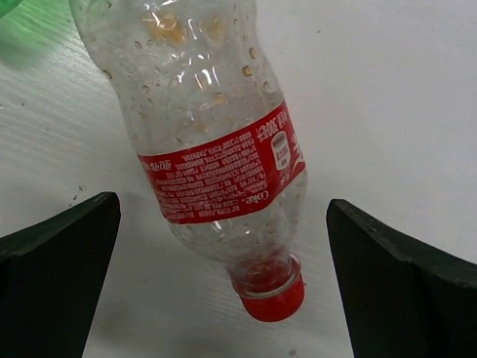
Relative to the camera, what is the 3D location of the red label? Give three values in m along the axes x forward, y left, z up.
Answer:
[0.127, 0.003, -0.004]
In m, how far is the bottle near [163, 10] from the fingertips along x, y and z, given camera axes x forward, y left, z up? Positive values mean it lies in that axis's positive direction from the fingertips.
Answer:
[-0.027, 0.017, 0.066]
